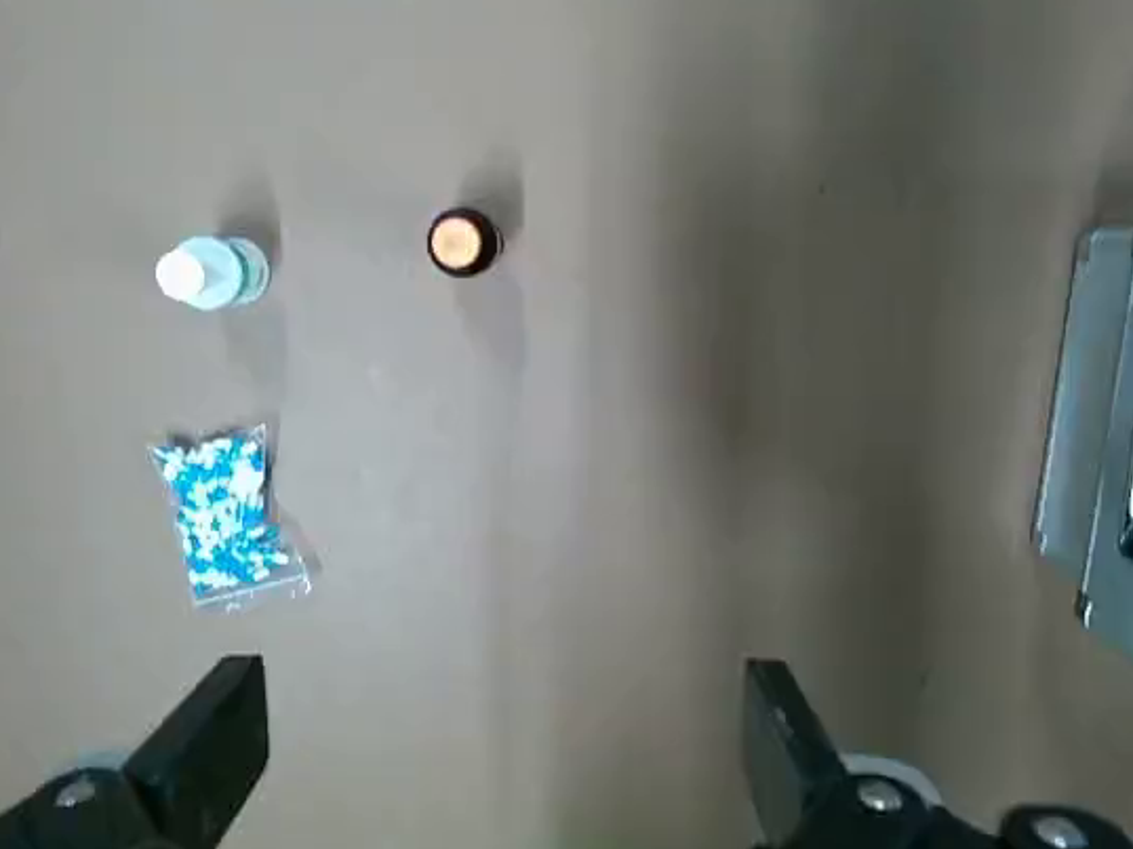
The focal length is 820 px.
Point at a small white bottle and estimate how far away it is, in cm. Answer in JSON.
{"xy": [209, 274], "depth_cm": 50.7}
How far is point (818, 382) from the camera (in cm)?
61.1
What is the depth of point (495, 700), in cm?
65.7
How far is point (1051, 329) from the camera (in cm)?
60.5
